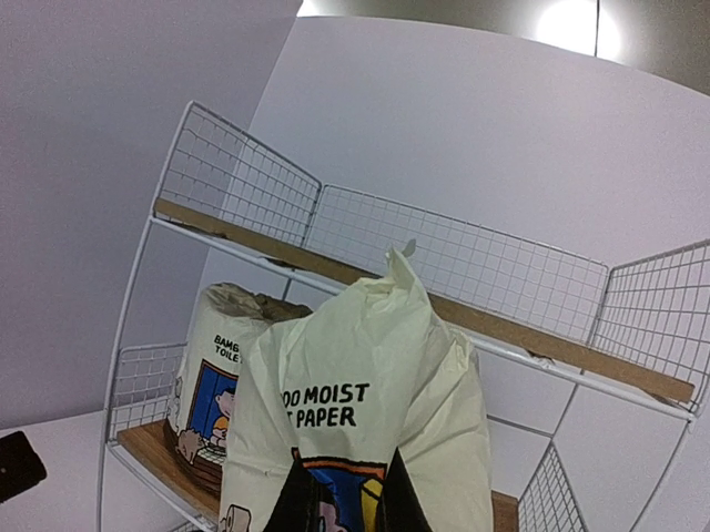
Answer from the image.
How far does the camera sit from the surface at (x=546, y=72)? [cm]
56.8 cm.
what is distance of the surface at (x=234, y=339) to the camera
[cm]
19.7 cm.
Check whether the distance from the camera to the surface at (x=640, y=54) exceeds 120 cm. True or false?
False.
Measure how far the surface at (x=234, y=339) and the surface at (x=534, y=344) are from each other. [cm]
14.7 cm.
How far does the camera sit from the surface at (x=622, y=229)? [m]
0.503 m.
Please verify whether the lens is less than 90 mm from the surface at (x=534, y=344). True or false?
False.
